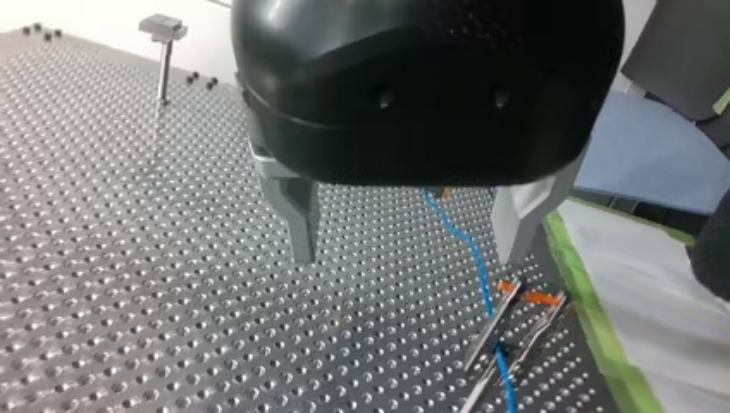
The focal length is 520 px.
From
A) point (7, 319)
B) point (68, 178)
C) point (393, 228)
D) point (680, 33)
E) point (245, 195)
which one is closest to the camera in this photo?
point (7, 319)

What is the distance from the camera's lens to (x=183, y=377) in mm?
349

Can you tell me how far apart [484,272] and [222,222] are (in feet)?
0.942

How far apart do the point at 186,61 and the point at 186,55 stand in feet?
0.039

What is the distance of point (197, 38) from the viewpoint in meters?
1.199

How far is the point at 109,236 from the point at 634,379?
0.501m

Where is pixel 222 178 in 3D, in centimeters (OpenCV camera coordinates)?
(-16.6, -5.0, 58.7)

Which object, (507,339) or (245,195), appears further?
(245,195)

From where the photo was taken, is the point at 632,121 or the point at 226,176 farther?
the point at 632,121

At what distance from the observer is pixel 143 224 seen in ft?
1.546

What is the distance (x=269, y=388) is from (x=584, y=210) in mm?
685

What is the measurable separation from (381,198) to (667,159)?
729 mm

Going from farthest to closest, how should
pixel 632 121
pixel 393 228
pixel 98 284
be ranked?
pixel 632 121 > pixel 393 228 > pixel 98 284

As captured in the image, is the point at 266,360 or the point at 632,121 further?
the point at 632,121

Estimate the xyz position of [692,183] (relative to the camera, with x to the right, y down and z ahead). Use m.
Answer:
(0.622, -0.076, 1.015)

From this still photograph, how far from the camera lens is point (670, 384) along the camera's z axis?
0.524 meters

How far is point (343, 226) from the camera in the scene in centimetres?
58.1

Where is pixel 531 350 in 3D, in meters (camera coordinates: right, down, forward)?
(0.083, 0.066, 0.273)

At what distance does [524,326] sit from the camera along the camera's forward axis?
528mm

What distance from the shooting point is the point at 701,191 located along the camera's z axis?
996 millimetres

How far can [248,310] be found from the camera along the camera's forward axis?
16.74 inches

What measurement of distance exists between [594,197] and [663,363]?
0.478 m

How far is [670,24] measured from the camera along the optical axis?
1.338 meters
